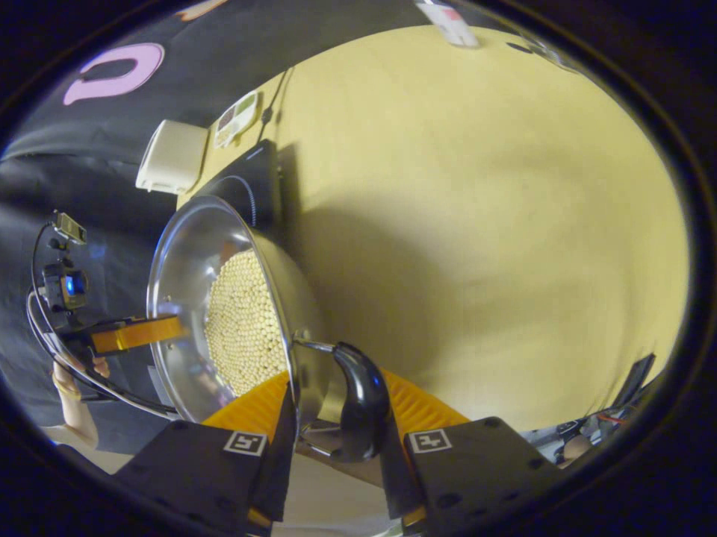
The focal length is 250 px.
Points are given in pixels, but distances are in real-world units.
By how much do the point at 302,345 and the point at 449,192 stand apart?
0.215m

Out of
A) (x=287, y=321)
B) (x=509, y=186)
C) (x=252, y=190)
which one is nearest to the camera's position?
(x=287, y=321)

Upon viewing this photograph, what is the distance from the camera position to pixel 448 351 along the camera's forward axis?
225 millimetres

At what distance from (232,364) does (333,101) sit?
456 millimetres

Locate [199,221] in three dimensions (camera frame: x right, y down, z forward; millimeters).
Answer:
(-158, -55, 199)

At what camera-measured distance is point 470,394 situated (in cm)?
20.8

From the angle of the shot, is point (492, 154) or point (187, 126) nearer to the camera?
point (492, 154)

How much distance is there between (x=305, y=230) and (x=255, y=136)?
0.291 m

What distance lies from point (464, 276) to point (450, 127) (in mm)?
195

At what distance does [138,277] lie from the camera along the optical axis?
58.5cm

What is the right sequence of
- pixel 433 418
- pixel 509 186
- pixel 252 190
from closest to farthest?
pixel 433 418 → pixel 509 186 → pixel 252 190

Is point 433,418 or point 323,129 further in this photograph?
point 323,129

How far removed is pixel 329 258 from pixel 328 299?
0.193 feet

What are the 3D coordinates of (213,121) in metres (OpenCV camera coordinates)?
(-0.411, -0.511, 0.489)

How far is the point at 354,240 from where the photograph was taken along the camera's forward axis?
28.2 centimetres

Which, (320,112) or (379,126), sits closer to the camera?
(379,126)

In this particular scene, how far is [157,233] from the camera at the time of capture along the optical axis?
646 mm

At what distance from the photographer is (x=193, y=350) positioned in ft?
0.811

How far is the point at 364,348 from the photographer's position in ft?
0.898

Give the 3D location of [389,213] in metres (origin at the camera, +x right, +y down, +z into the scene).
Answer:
(0.035, -0.069, 0.261)

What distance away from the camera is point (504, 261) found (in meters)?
0.200

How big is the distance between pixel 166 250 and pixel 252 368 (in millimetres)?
190

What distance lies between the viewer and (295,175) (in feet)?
1.094
